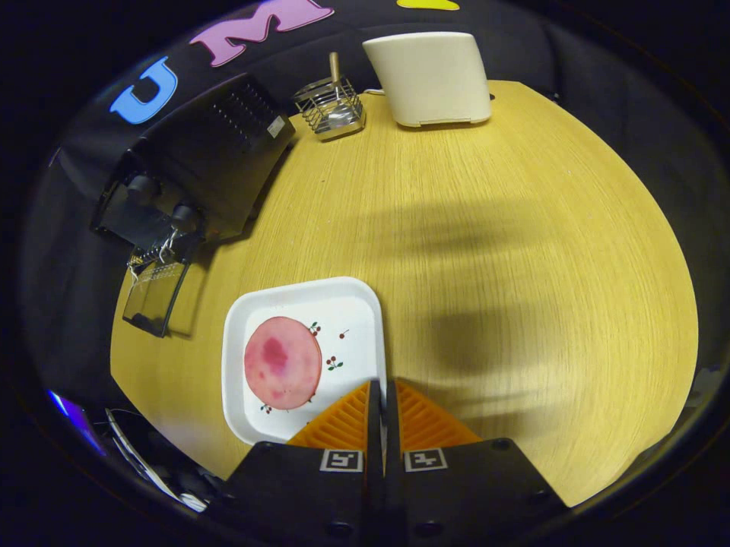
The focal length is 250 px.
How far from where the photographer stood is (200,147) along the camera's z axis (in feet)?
0.598

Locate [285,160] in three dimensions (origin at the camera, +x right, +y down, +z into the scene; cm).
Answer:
(-13.2, -20.9, 35.1)

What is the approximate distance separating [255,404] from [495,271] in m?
0.239

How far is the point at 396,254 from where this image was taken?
19.7 centimetres

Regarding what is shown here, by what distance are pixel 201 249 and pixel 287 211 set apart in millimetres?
179

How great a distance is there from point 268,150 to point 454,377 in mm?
372

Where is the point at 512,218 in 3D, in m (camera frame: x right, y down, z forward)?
(0.119, -0.053, 0.173)

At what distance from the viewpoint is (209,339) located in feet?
0.786

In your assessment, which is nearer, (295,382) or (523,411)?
(523,411)

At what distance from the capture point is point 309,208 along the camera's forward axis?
26.4 cm

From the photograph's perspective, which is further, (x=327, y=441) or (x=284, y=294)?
(x=284, y=294)

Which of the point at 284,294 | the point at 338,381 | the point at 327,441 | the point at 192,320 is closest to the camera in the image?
the point at 327,441

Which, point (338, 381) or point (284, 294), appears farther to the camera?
point (284, 294)

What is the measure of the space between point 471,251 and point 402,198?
9.0cm

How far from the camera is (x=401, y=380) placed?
0.152 metres

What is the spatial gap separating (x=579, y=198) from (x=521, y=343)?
16.5 centimetres

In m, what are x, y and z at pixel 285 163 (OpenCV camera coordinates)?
(-0.128, -0.199, 0.345)

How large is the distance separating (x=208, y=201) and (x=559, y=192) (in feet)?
1.128

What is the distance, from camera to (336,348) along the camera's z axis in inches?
6.97

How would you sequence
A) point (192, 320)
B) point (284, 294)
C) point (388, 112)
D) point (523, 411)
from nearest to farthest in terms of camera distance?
point (523, 411), point (284, 294), point (192, 320), point (388, 112)

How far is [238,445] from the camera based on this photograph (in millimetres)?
168

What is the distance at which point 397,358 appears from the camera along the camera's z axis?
0.160m

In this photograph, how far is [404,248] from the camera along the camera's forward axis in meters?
0.197
